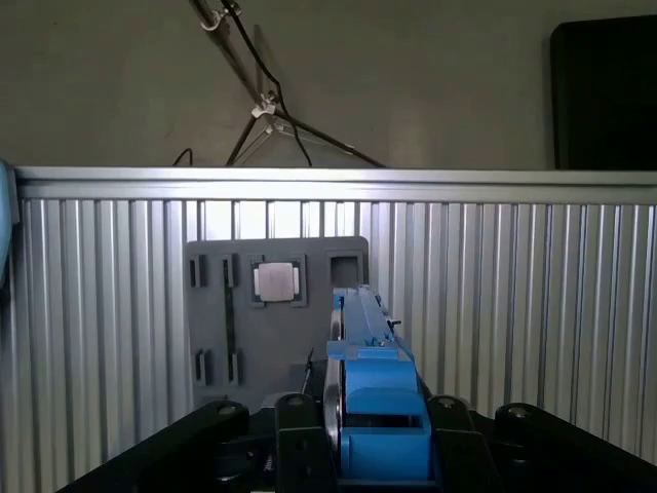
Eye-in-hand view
Q1. Depth estimate for pixel [255, 305], please. Tell me briefly.
A1. 17.7 inches, roughly.

Q2. Checking: how far is pixel [186, 339] from my camera right now? Tell me briefly.
A2. Looks like 18.3 inches.

Q3. Who is nearer to the camera, pixel [132, 296] or pixel [396, 90]? Tell me briefly.
A3. Closer: pixel [132, 296]

